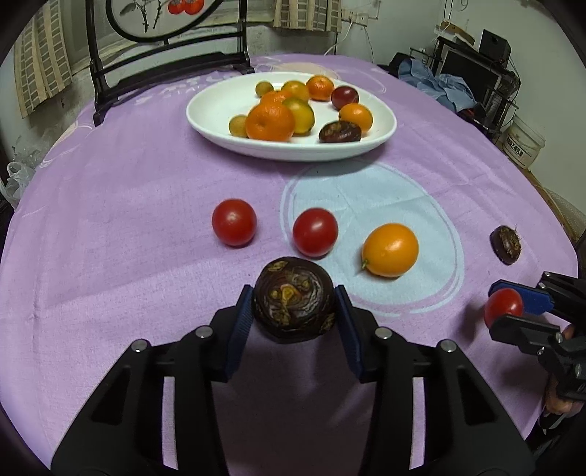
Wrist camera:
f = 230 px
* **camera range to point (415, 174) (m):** 0.216
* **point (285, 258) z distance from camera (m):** 0.126
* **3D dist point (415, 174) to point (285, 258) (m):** 0.184
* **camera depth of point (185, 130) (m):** 0.237
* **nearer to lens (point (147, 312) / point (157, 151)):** point (147, 312)
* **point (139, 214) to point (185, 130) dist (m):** 0.137
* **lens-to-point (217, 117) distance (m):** 0.247
